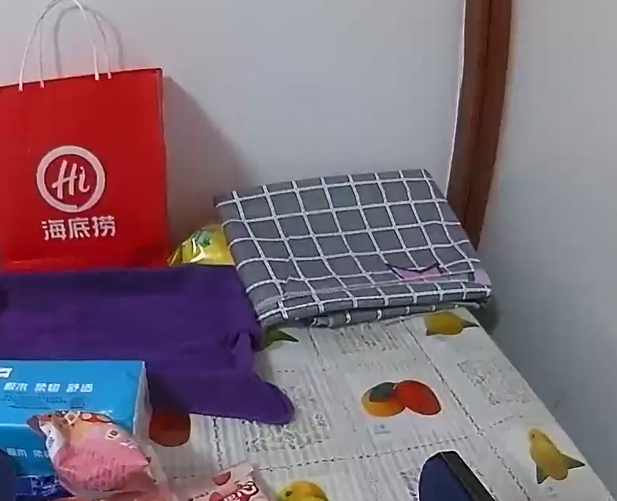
Q1. Check whether the distance from the camera to the surface at (372, 168) is below 20 inches. Answer yes or no.
A1. no

Q2. From the camera, how far is the surface at (174, 159) in inches?
A2. 25.8 inches

Q3. Can you tell how far the surface at (35, 49) is from the camera in inches?
A3. 20.8 inches

Q4. Find the distance between the surface at (355, 140) and the camera. (Unit: inches)
A4. 28.3 inches

Q5. Which one's further back, the surface at (111, 133) or the surface at (402, 42)?
A5. the surface at (402, 42)

Q6. The surface at (124, 61) — depth in inches?
A6. 22.7 inches

